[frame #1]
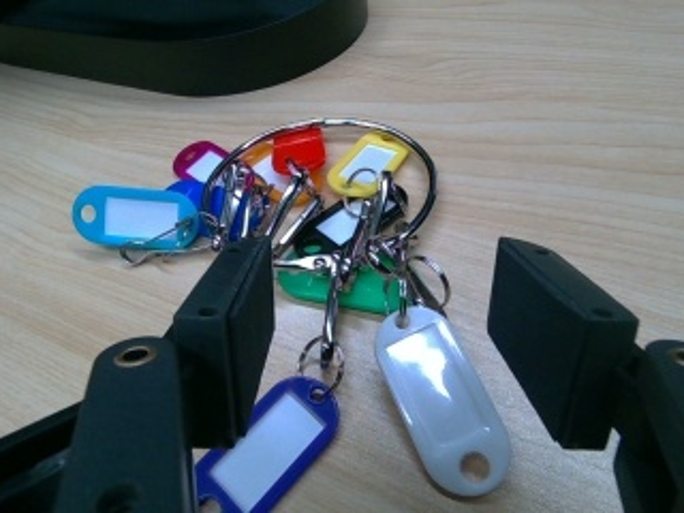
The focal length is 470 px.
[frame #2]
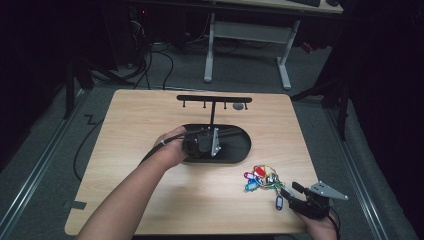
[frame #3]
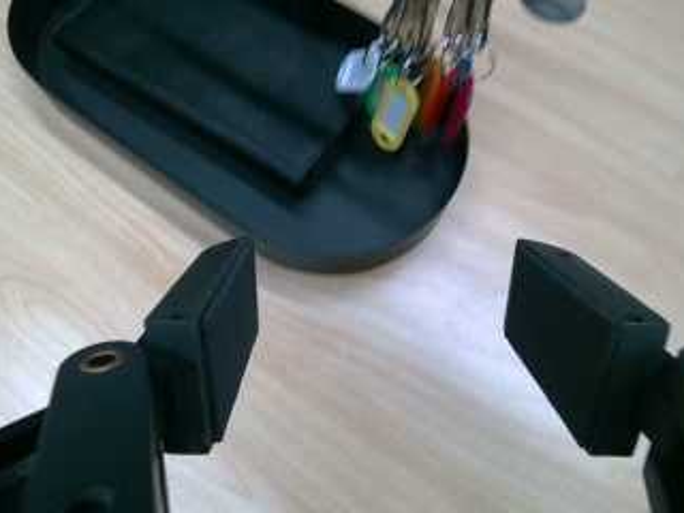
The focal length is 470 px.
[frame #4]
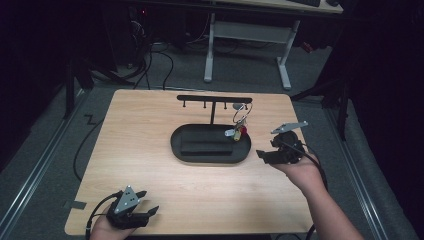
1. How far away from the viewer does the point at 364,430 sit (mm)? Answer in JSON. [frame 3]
{"result_mm": 226}
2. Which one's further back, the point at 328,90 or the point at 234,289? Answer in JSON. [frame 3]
{"result": "point at 328,90"}
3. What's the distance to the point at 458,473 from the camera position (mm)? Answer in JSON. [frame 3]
{"result_mm": 220}
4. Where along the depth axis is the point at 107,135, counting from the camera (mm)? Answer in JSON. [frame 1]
{"result_mm": 233}
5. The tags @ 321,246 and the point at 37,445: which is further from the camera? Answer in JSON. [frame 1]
{"result": "tags @ 321,246"}
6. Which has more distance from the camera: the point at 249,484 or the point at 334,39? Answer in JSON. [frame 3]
{"result": "point at 334,39"}
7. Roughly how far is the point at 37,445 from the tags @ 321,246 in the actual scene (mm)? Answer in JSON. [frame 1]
{"result_mm": 109}
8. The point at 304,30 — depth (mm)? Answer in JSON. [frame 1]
{"result_mm": 228}
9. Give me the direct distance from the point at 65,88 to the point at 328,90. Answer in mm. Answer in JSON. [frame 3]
{"result_mm": 166}
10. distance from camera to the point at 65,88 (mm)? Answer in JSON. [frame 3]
{"result_mm": 290}
